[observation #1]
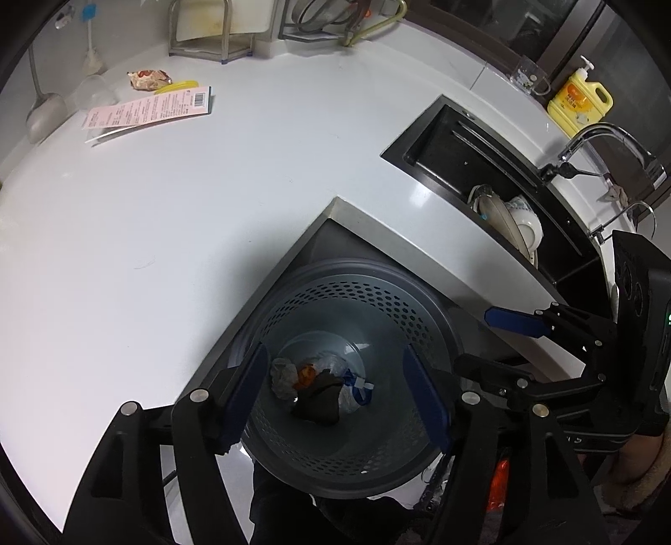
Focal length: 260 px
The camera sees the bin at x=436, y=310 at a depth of 0.290m.
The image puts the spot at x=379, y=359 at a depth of 0.456m.
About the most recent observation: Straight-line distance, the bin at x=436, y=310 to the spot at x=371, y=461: 0.207m.
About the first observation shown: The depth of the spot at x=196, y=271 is 0.174m.
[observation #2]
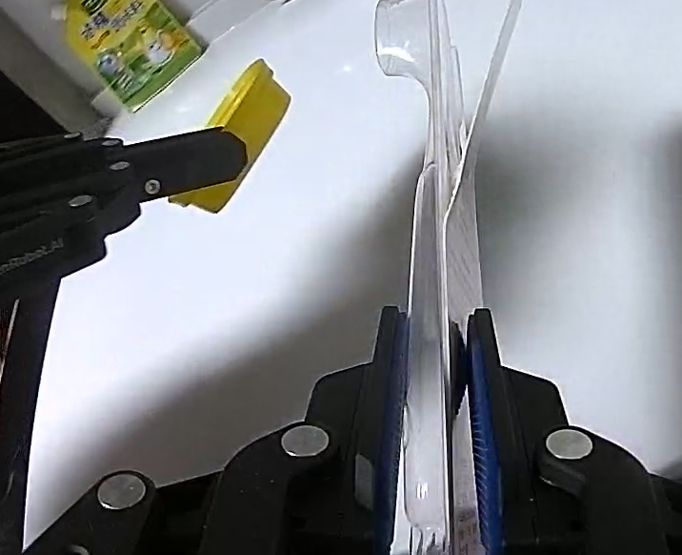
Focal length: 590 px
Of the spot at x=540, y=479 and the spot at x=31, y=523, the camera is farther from the spot at x=31, y=523.
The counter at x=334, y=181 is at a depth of 0.387m.
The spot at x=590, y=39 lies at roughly 0.316m from the camera.
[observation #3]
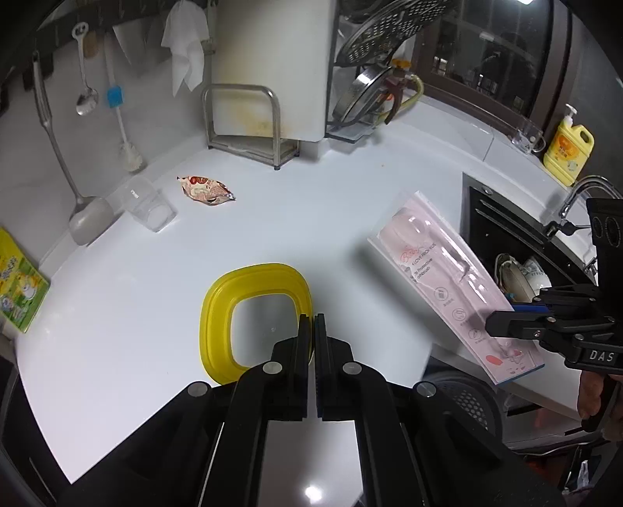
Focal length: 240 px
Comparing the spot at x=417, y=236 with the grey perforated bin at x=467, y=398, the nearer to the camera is the spot at x=417, y=236.
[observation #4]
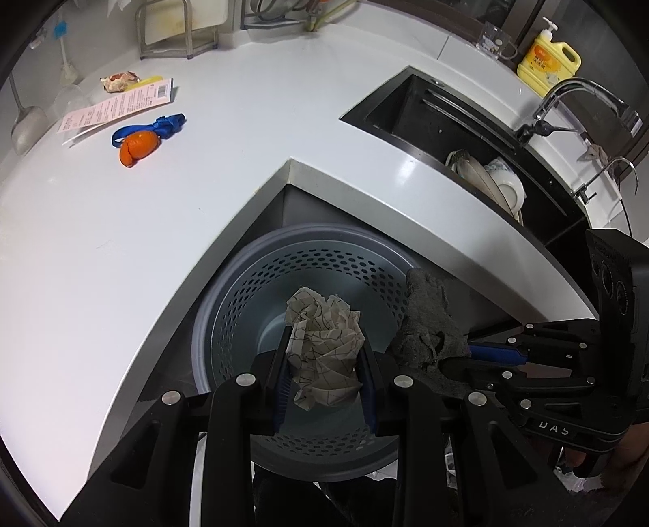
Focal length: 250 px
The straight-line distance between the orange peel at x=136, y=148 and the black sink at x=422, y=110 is 0.597m.
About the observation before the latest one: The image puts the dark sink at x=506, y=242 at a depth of 0.528m.
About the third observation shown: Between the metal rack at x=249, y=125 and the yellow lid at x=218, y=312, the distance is 0.406m.
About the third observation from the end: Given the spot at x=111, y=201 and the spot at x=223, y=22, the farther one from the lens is the spot at x=223, y=22.
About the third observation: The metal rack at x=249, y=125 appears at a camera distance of 0.408m.
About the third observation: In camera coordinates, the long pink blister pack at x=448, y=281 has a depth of 0.149m.
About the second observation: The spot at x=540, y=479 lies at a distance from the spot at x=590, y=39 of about 0.321m.
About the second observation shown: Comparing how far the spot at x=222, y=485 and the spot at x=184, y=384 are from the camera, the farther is the spot at x=184, y=384.
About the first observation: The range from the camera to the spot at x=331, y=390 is 0.432m.
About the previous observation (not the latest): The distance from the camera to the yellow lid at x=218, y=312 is 0.142m.
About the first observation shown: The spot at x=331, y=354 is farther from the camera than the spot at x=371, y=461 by 0.219m.
